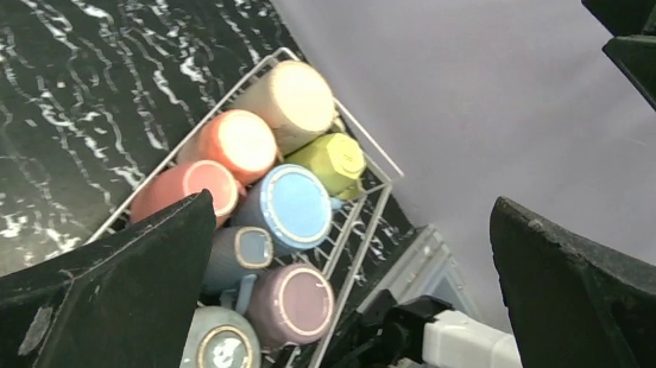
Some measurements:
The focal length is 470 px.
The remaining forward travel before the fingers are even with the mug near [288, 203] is 0.205 m.
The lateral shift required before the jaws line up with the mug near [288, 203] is 0.076 m to the left.
